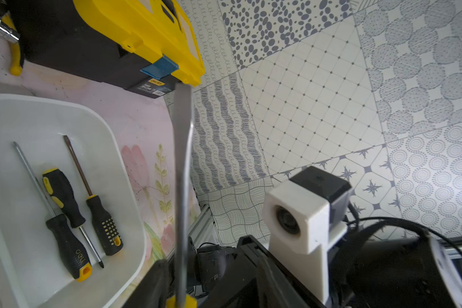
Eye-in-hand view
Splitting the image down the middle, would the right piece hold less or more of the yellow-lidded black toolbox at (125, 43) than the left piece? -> less
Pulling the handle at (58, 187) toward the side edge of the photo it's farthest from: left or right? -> right
